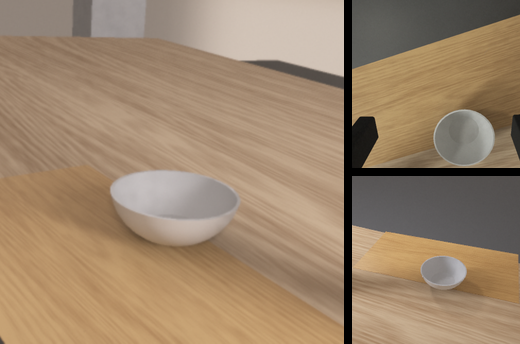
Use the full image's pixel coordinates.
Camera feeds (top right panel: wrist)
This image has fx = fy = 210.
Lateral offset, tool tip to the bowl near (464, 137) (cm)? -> Right 1.8 cm
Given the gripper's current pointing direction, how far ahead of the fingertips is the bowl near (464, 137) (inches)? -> 10.6 in
